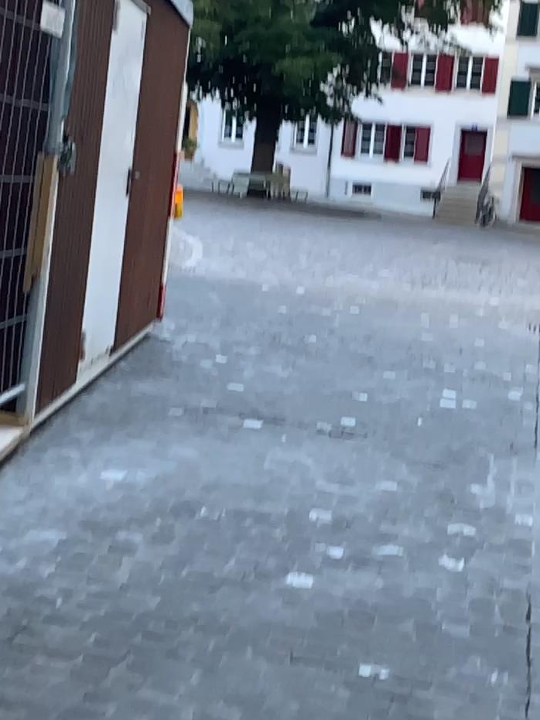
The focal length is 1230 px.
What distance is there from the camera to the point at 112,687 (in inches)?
124

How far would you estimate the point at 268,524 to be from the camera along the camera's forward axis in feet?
15.0

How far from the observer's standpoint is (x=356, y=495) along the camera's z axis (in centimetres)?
498

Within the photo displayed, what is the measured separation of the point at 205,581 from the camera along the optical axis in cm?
393

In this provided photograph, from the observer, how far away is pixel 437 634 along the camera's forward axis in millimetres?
3671

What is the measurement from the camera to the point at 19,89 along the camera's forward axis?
181 inches

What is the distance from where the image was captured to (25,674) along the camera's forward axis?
314 centimetres

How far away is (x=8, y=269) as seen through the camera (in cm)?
479
